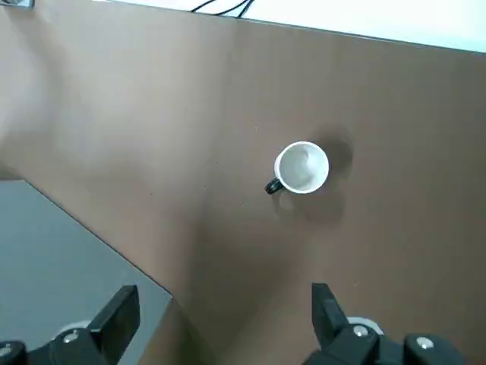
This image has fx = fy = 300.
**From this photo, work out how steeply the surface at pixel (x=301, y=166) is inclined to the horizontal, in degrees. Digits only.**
3

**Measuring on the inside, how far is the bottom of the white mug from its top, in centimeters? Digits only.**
7.5

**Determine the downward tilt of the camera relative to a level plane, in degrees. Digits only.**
88

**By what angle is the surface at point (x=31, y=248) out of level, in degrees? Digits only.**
88

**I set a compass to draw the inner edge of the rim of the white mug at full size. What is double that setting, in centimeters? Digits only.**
8.9

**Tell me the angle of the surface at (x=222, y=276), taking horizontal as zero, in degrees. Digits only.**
0

